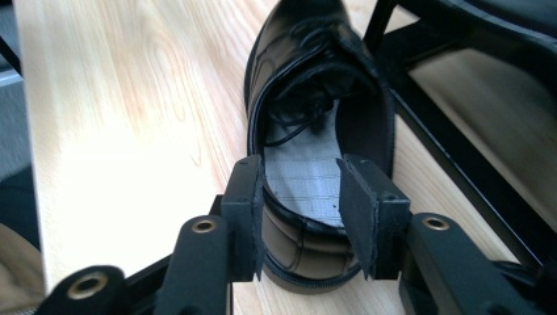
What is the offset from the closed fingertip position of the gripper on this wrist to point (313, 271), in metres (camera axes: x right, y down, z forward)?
(0.011, 0.056, 0.045)

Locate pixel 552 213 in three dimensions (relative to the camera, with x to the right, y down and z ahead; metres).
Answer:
(0.207, 0.042, 0.215)

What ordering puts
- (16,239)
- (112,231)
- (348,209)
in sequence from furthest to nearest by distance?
(16,239) → (112,231) → (348,209)

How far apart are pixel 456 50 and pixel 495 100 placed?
0.215 feet

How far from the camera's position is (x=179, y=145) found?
246mm

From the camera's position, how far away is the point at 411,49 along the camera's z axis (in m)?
0.282

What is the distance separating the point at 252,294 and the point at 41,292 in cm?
17.7

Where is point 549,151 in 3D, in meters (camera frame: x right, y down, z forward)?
(0.230, -0.005, 0.240)

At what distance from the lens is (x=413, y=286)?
0.068 meters

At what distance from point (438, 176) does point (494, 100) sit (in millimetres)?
103

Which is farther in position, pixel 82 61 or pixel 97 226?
pixel 82 61

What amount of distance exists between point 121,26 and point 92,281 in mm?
334

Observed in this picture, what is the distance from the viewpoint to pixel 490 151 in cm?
23.9

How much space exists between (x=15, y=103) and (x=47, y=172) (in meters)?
1.118

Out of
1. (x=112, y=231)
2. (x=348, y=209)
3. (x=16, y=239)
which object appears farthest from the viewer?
(x=16, y=239)

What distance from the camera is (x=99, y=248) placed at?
0.678ft

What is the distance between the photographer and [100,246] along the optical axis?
0.208m

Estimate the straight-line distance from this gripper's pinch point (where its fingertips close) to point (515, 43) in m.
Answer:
0.134

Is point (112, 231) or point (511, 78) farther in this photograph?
point (511, 78)

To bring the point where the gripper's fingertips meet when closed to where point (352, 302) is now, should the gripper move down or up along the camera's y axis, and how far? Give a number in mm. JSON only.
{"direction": "down", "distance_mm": 92}

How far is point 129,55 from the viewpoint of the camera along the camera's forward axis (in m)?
0.293

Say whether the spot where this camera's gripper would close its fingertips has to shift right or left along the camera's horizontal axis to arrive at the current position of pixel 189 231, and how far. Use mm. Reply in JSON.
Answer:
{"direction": "left", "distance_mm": 29}

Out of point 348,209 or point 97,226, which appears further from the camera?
point 97,226

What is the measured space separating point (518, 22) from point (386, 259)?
0.147 m

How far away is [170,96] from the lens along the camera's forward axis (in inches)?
10.62

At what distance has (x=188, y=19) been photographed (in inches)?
12.53

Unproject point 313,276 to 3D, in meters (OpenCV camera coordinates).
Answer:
(0.020, 0.068, 0.161)
